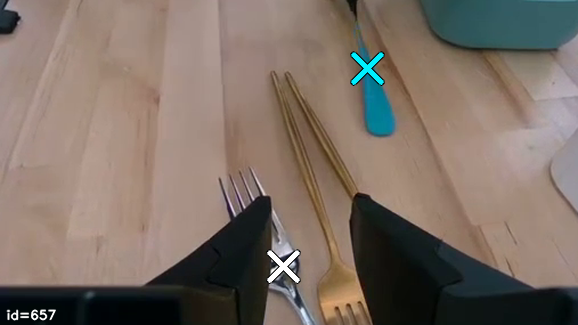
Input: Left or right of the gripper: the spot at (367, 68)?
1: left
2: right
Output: 2: right
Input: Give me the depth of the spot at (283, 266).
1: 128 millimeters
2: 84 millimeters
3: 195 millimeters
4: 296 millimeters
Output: 3: 195 millimeters
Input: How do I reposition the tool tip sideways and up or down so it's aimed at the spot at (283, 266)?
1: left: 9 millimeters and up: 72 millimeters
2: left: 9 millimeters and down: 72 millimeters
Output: 2: left: 9 millimeters and down: 72 millimeters
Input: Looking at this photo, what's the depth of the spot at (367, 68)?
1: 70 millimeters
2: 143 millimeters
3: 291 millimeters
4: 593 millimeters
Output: 3: 291 millimeters
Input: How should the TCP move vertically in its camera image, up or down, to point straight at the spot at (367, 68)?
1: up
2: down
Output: 1: up
